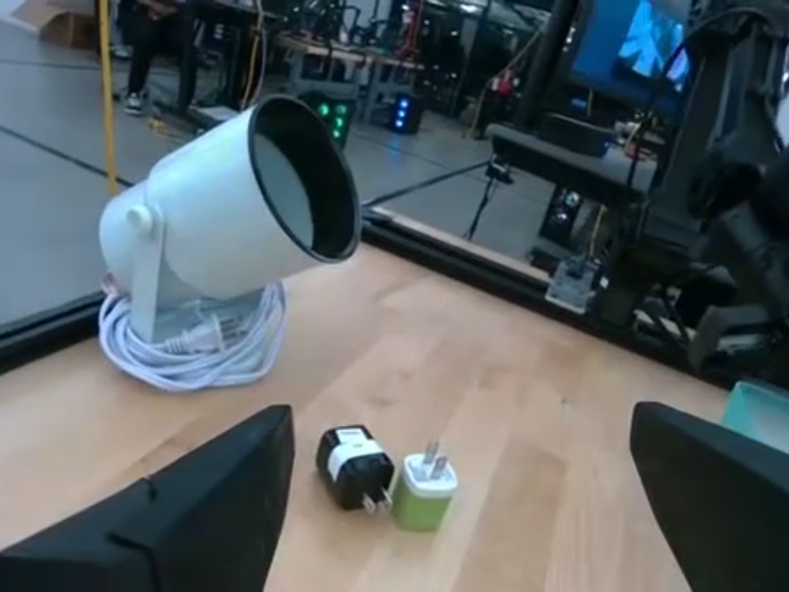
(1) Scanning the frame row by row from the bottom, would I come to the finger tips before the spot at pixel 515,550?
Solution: no
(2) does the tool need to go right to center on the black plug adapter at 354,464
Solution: no
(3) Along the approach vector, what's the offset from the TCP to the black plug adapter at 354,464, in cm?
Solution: 18.2 centimetres
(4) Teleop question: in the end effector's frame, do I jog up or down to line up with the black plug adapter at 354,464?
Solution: down
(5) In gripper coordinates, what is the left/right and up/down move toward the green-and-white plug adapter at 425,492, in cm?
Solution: left by 0.1 centimetres, down by 14.4 centimetres
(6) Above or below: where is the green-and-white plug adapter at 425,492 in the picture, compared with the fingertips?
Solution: below
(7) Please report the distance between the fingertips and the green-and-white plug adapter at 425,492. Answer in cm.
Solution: 22.5 centimetres
